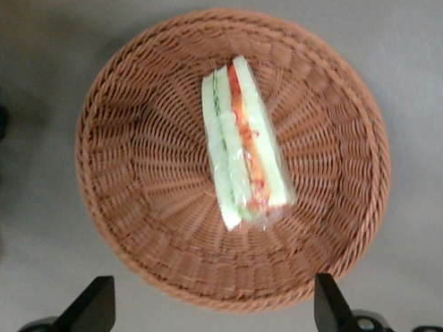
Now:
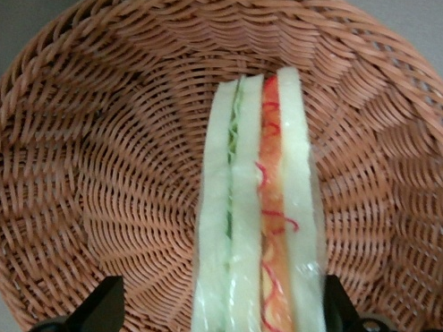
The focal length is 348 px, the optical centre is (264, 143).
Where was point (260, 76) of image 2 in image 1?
[225, 66]
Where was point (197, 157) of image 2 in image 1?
[203, 128]
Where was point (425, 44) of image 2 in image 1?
[319, 19]
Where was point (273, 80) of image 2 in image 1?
[232, 66]
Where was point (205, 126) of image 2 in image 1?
[201, 104]
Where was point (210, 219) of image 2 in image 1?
[214, 145]
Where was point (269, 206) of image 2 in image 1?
[242, 128]
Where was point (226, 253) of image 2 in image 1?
[225, 157]
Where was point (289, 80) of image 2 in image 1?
[240, 63]
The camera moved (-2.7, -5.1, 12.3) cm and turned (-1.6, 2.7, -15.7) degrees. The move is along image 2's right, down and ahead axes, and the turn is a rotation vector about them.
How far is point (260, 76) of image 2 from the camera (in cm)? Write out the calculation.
Match in image 1: (225, 66)
Lens distortion: small
Without the rotation = (225, 66) rotated by (1.6, -2.7, 15.7) degrees = (232, 45)
Disparity in y = 45 − 76 = -31 px
Pixels from centre = 45 − 143 = -98 px
Depth = (focal length × move down − pixels from centre × move ahead) / disparity = (348 × (-5.1) − (-98) × 12.3) / (-31) = (-1774.8 − (-1205.4)) / (-31) = -569.4 / (-31) = 18.4 cm
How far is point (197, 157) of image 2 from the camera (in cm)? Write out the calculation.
Match in image 1: (203, 128)
Lens distortion: small
Without the rotation = (203, 128) rotated by (1.6, -2.7, 15.7) degrees = (194, 100)
Disparity in y = 100 − 157 = -57 px
Pixels from centre = 100 − 143 = -43 px
Depth = (focal length × move down − pixels from centre × move ahead) / disparity = (348 × (-5.1) − (-43) × 12.3) / (-57) = (-1774.8 − (-528.9)) / (-57) = -1245.9 / (-57) = 21.9 cm
